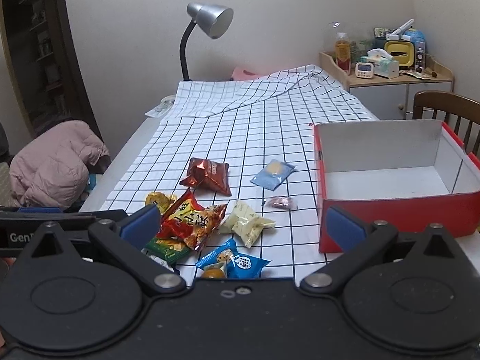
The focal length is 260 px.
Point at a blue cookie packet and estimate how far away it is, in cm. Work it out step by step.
Location: (277, 171)
Endpoints: (260, 186), (286, 162)
Apparent size = sqrt((286 - 260)^2 + (186 - 162)^2) = 35 px
Actual size ≈ 7.4 cm
Depth = focal length * actual size / apparent size = 260 * 7.4 / 35 = 55.0 cm
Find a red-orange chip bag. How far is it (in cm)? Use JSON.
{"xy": [187, 221], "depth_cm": 36.9}
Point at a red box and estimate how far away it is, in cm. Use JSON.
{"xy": [408, 174], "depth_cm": 45.1}
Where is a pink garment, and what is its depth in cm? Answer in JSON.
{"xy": [48, 173], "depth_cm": 85.4}
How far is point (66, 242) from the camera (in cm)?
6.4
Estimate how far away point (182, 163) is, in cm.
62.7
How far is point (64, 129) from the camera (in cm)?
101.7
